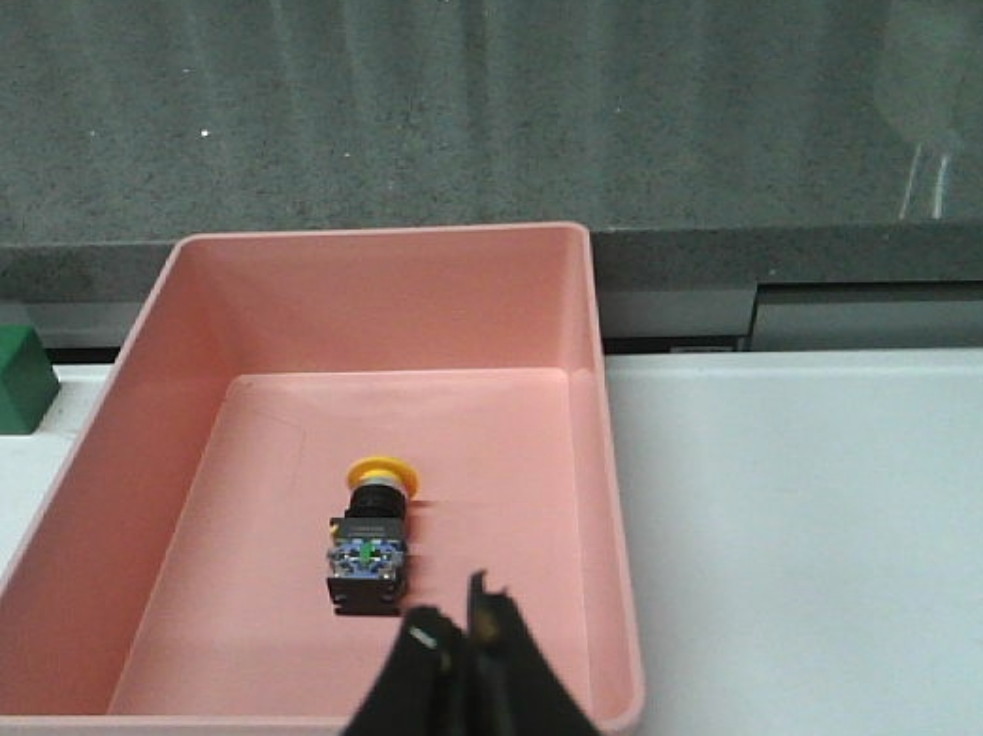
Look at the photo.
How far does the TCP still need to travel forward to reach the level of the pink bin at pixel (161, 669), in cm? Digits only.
26.9

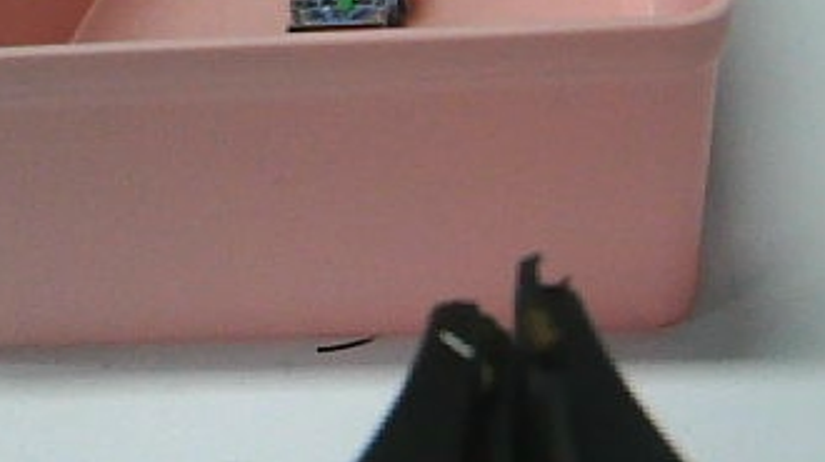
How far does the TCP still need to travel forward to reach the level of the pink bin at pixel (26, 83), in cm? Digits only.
15.6

